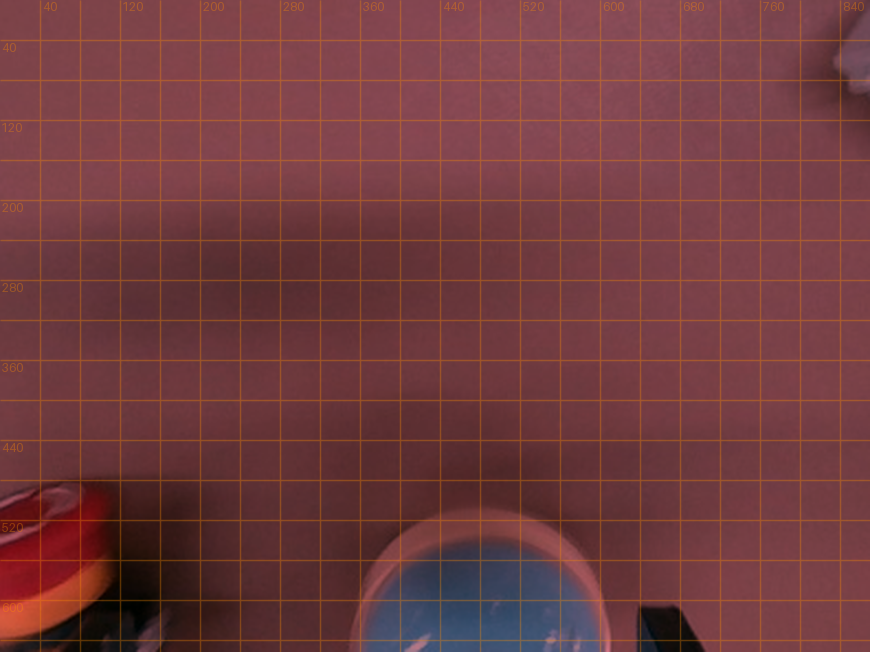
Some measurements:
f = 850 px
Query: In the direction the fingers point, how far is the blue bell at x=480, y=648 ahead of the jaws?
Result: About 1.8 cm.
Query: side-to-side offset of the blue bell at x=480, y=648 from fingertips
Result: Right by 1.9 cm.
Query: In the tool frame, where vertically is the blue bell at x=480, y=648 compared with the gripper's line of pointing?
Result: Down by 1.5 cm.
